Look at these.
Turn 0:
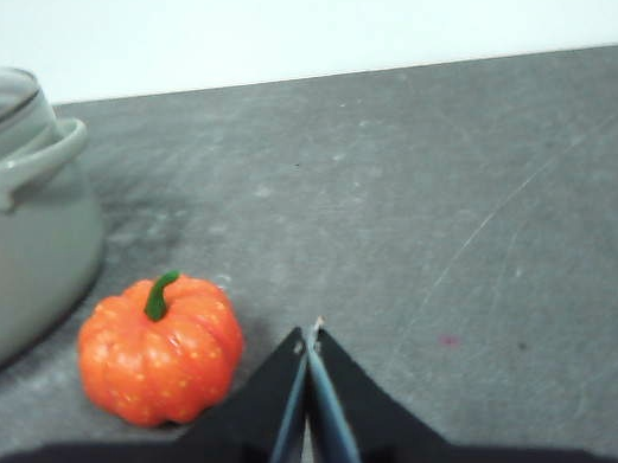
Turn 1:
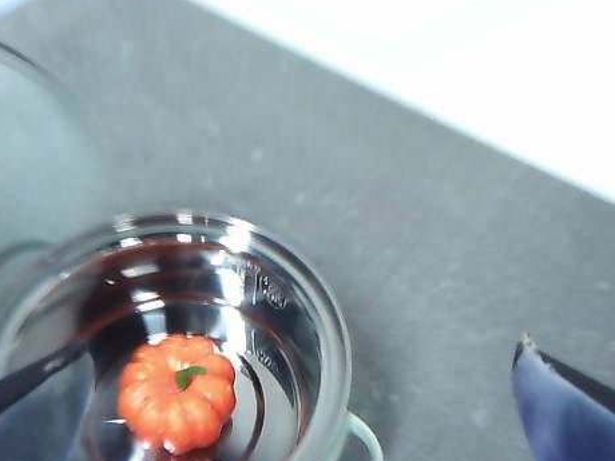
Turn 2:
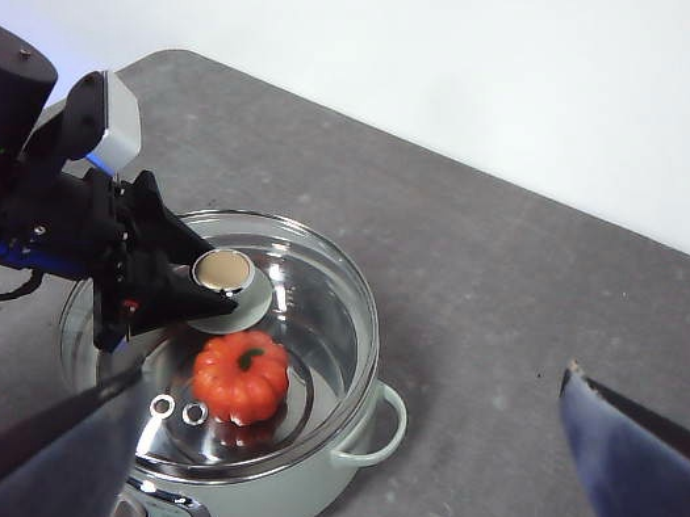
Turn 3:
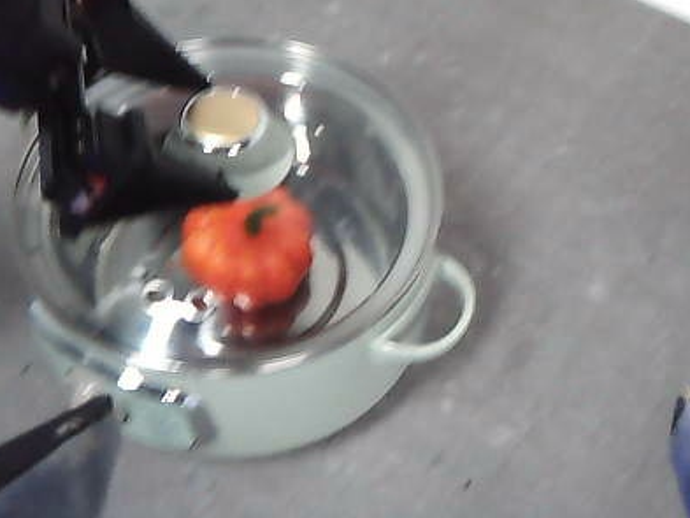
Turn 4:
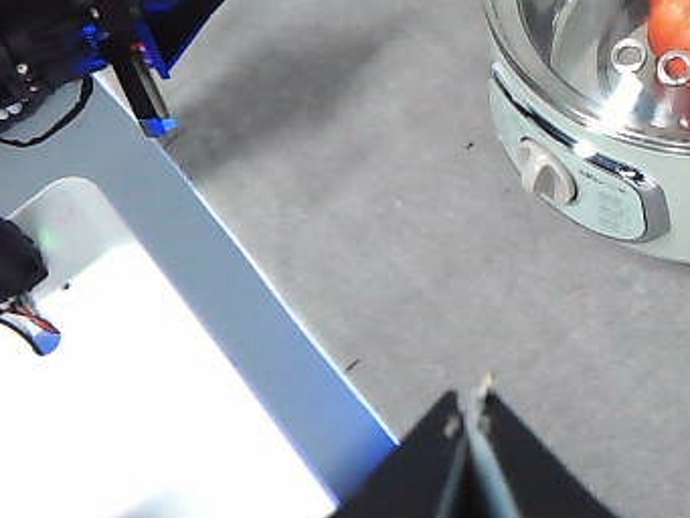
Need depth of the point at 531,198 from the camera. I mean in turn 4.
54.5 cm
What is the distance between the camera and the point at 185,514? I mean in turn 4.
53.1 cm
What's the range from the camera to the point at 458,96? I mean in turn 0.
59.8 cm
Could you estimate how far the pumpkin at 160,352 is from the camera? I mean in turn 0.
25.2 cm
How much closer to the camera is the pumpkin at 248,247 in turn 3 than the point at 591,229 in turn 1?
19.9 cm
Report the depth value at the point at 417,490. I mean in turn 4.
9.8 cm
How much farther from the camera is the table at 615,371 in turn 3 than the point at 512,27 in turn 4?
10.1 cm
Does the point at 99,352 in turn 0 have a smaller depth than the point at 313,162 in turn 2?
Yes
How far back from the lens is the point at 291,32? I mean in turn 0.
73.7 cm
